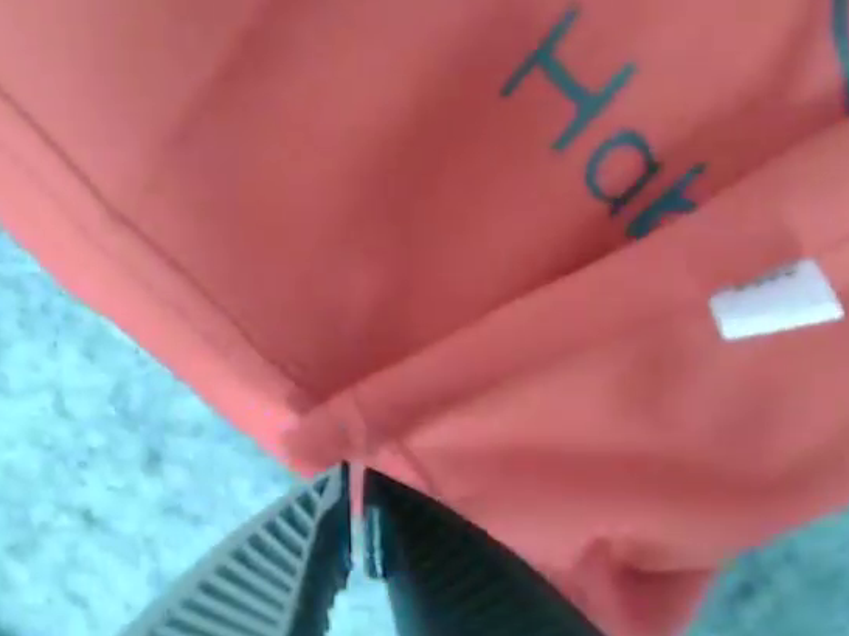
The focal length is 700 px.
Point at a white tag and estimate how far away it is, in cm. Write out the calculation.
Location: (775, 300)
Opposite edges: (770, 274), (781, 330)
Size in pixels = √((781 - 770)² + (330 - 274)²) = 57 px
Real size ≈ 1.1 cm
Depth = focal length · real size / size in pixels = 700 · 1.1 / 57 = 13.5 cm
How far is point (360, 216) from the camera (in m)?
0.136
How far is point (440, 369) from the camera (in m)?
0.146
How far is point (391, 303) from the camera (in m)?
0.144
